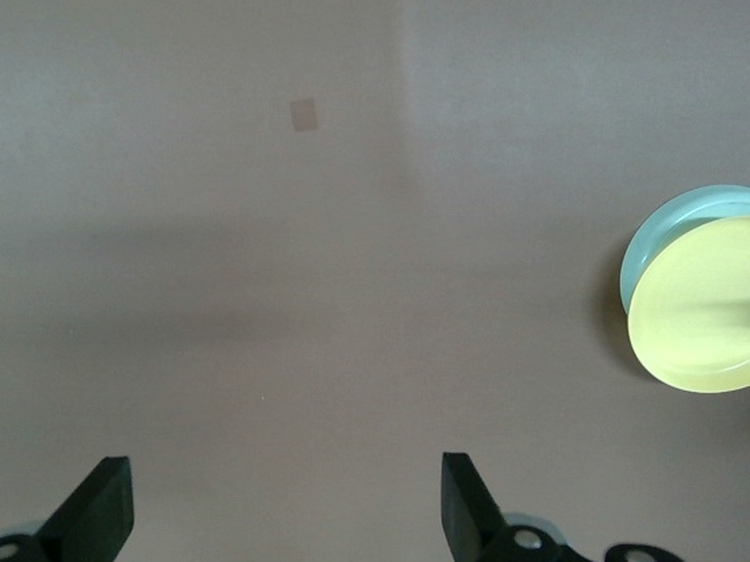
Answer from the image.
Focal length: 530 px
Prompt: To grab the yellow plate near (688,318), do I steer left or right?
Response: Right.

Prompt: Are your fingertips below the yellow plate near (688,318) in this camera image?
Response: Yes.

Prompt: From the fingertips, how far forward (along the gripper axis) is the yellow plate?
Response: About 10.9 in.

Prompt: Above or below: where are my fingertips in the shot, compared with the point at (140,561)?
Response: Above.

